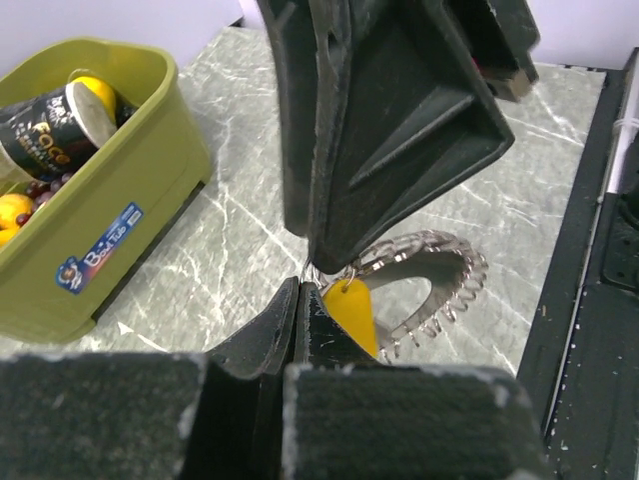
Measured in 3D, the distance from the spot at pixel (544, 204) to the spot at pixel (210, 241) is 41.7 cm.
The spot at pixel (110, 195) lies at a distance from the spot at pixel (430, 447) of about 46.8 cm.
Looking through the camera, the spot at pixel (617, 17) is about 53.0 cm away.
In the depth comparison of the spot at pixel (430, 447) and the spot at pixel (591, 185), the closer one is the spot at pixel (430, 447).
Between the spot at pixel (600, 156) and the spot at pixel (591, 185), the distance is 5.0 cm.
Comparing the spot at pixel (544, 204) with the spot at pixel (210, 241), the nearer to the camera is the spot at pixel (544, 204).
